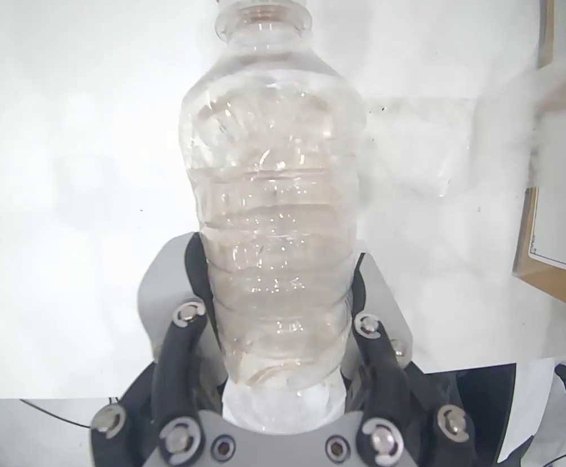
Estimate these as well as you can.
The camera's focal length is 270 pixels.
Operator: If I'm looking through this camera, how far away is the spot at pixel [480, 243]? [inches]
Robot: 6.0 in
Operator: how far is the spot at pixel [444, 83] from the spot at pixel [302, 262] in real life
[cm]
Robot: 11.5 cm
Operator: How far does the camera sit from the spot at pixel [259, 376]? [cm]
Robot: 10.1 cm
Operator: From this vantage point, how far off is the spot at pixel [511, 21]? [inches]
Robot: 4.9 in
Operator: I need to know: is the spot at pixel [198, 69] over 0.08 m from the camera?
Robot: yes
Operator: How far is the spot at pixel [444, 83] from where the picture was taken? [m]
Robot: 0.131 m
